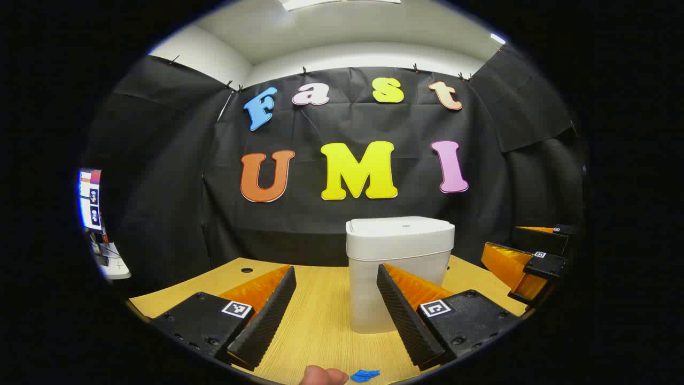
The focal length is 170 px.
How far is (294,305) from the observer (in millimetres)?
358

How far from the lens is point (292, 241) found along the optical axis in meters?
0.695

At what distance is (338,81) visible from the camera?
770 millimetres

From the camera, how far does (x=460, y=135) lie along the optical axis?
64.0cm

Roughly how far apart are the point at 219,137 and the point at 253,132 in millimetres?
236

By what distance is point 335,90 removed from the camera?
0.772 metres

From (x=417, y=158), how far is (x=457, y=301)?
73.9 centimetres

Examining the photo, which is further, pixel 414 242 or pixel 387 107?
pixel 387 107

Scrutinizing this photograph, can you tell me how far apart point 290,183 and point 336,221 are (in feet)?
0.909

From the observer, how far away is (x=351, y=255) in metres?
0.236

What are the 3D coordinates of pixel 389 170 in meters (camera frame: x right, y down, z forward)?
(0.215, -0.129, 0.711)

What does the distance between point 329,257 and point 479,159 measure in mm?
899

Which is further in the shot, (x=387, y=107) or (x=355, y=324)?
(x=387, y=107)

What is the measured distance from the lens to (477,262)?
0.593 m

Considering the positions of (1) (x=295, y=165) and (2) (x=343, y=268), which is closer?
(2) (x=343, y=268)

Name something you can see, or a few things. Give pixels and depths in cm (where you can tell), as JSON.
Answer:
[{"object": "small blue crumpled scrap", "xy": [366, 375]}, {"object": "wooden table", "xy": [320, 321], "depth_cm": 29.9}, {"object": "white garbage bin", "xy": [367, 292], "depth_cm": 22.7}, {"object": "monitor", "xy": [90, 198]}]

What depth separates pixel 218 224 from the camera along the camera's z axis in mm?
718

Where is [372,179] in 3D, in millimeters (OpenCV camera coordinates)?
(141, -85, 716)
